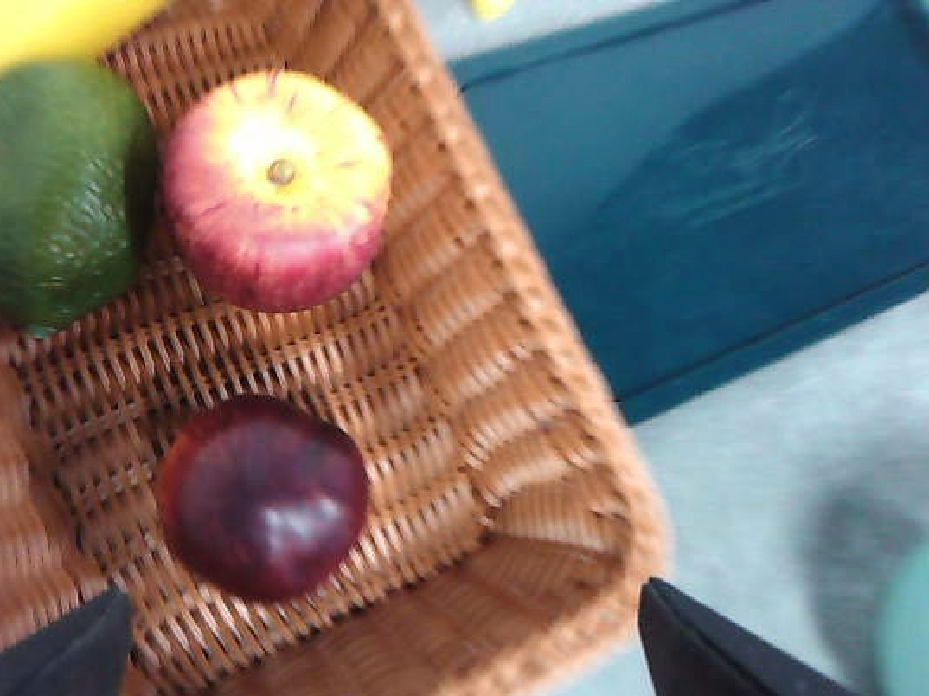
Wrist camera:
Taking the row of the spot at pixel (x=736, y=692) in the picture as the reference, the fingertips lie above it.
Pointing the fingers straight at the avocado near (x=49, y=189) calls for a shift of 9.7 centimeters left and 5.3 centimeters up.
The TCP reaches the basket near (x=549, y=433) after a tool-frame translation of 5.1 centimeters right, 2.2 centimeters down and 12.9 centimeters forward.
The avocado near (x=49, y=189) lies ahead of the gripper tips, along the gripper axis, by 12.7 centimeters.
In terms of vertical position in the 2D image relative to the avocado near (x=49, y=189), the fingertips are further down.
